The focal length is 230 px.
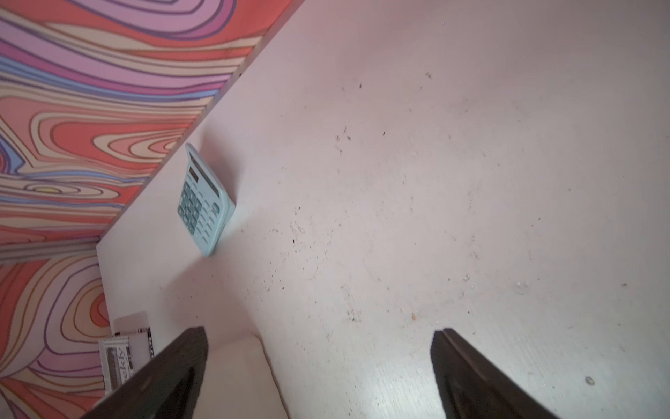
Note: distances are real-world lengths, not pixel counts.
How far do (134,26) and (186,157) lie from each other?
0.20 m

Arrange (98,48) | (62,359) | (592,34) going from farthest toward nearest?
(62,359) > (98,48) > (592,34)

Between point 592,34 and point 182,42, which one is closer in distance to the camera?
point 592,34

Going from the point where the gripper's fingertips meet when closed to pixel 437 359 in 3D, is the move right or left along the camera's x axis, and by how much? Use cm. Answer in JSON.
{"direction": "right", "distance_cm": 4.2}

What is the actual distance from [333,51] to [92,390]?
36.18 inches

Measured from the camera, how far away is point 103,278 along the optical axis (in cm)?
65.5

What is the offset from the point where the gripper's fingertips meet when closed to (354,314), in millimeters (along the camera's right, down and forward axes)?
(36, 65, 183)

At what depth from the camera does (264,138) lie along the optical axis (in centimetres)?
34.9

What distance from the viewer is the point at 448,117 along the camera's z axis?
8.92 inches

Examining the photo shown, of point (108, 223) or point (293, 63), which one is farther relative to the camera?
point (108, 223)

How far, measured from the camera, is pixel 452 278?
226 mm

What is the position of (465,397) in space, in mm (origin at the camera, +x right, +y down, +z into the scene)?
(42, 52, 70)

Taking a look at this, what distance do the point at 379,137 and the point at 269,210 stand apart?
0.18m

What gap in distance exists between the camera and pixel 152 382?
0.233ft

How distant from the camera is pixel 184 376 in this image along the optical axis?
3.31 inches

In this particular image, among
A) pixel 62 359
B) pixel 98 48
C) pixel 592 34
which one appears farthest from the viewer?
pixel 62 359

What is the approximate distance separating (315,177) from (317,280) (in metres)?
0.12

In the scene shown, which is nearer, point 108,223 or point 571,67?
point 571,67

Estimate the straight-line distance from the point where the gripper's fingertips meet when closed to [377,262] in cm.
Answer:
17.8

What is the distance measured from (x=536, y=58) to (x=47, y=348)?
1.03 m

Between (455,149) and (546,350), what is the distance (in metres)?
0.17

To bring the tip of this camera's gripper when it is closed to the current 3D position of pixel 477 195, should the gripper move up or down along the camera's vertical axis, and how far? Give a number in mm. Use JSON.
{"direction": "up", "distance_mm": 63}

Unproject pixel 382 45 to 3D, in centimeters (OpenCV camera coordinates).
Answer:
(6.6, -16.8, 25.9)

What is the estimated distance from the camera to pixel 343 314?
0.936 feet

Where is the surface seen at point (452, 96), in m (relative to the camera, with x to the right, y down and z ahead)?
(0.124, -0.101, 0.225)

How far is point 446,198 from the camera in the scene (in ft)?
0.75

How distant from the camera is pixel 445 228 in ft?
0.75
